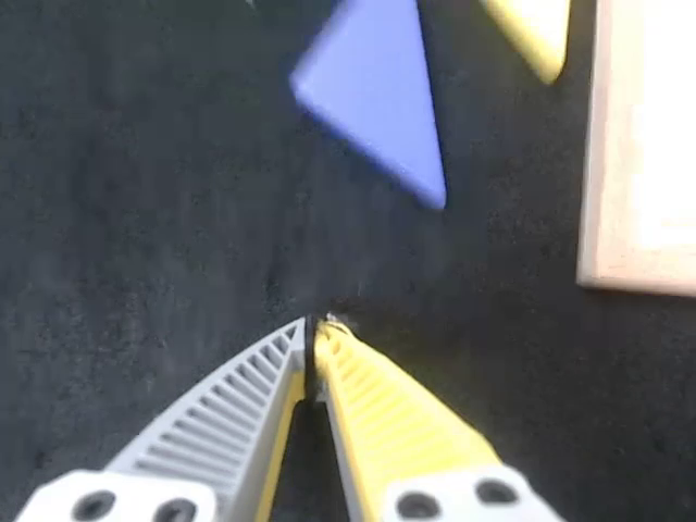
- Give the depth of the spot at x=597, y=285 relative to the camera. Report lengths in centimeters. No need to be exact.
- approx. 14 cm
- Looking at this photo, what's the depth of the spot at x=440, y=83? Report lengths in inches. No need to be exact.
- approx. 6 in
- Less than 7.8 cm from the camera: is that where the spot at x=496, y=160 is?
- no
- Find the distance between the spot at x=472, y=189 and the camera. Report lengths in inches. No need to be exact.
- approx. 6 in
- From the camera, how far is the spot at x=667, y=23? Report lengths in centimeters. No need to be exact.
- approx. 14 cm
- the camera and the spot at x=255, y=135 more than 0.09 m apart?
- yes
